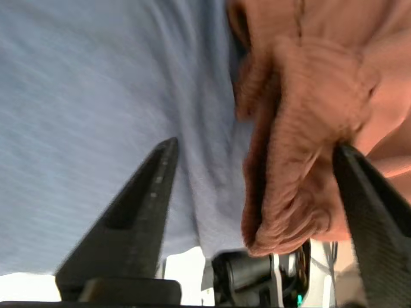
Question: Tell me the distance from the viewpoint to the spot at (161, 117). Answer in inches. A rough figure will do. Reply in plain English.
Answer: The photo places the spot at (161, 117) at a depth of 7 inches.

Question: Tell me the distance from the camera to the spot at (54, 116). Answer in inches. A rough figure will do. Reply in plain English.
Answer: The spot at (54, 116) lies at roughly 6 inches from the camera.

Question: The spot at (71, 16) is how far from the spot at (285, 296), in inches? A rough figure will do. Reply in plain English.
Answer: Measured point to point, the spot at (285, 296) and the spot at (71, 16) are 33 inches apart.

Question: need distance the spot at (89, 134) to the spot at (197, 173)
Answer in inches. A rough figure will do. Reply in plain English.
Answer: The distance from the spot at (89, 134) to the spot at (197, 173) is 3 inches.

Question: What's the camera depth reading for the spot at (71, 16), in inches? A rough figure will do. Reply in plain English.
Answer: From the lens, the spot at (71, 16) is about 6 inches away.

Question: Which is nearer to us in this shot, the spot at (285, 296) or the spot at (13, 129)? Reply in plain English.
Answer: Comparing the spot at (285, 296) with the spot at (13, 129), the nearer to the camera is the spot at (13, 129).

